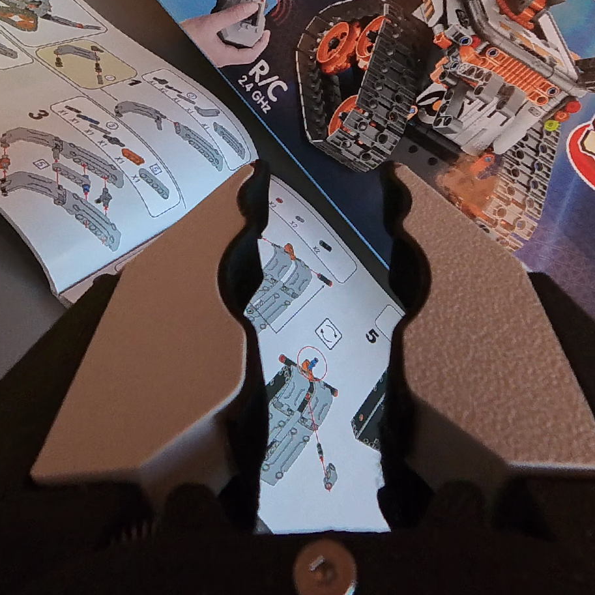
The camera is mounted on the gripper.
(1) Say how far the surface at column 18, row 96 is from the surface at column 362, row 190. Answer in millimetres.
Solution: Approx. 156mm.
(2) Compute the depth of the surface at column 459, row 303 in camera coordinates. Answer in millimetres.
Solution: Approx. 86mm.
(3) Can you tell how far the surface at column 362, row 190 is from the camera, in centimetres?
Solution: Approx. 24.0cm.
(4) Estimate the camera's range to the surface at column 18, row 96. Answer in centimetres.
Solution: Approx. 22.4cm.
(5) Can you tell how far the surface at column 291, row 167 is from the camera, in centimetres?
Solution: Approx. 28.5cm.
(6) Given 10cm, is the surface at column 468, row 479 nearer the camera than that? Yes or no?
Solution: Yes.
